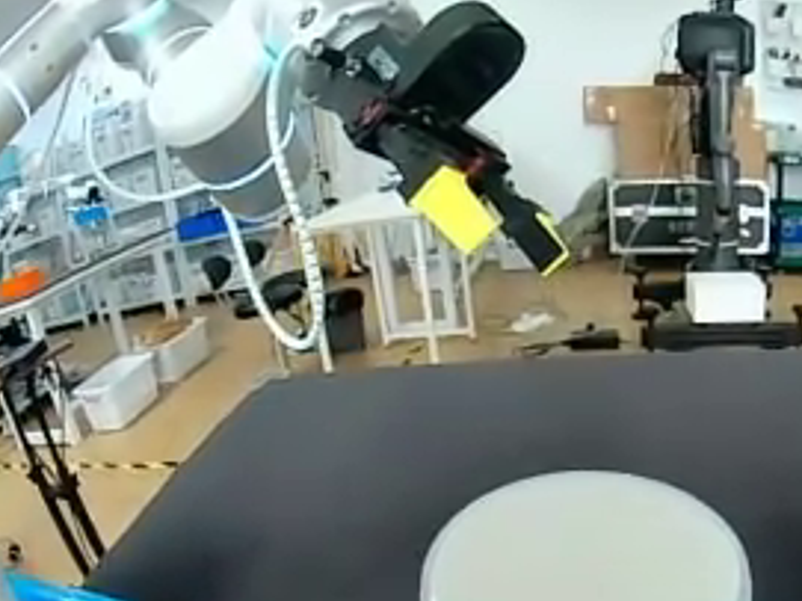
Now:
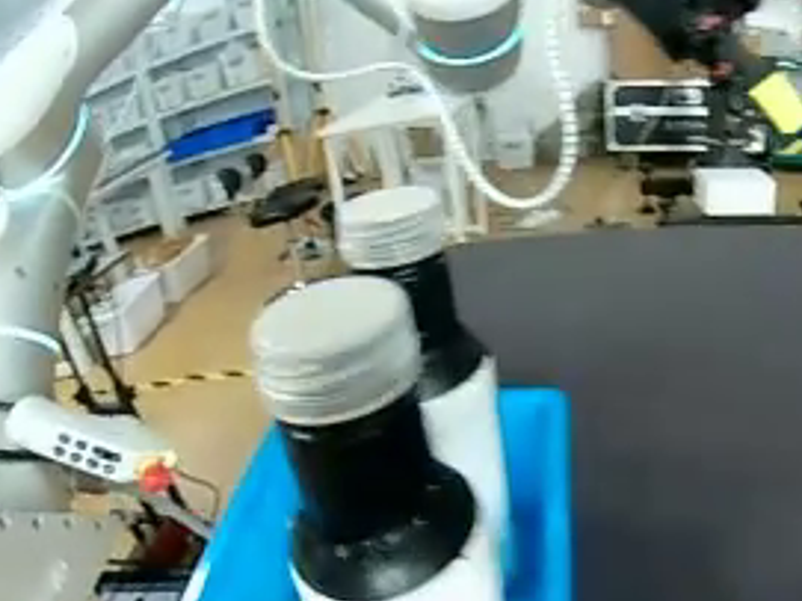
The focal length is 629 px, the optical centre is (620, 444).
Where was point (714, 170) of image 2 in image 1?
[704, 274]
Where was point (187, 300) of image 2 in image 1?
[183, 381]
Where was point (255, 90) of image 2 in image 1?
hidden
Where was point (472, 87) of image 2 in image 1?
[250, 210]
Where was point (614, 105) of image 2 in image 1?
[615, 204]
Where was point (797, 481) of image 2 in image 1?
out of view
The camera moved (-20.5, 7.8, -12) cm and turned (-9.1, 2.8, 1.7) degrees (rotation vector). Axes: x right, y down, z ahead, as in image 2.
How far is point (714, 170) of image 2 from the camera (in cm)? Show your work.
In image 1: (704, 274)
Lens distortion: too large to triangulate
Depth by eye ≈ 248.0 cm
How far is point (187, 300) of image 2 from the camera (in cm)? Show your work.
In image 1: (183, 381)
Lens distortion: too large to triangulate
Depth by eye ≈ 247.3 cm
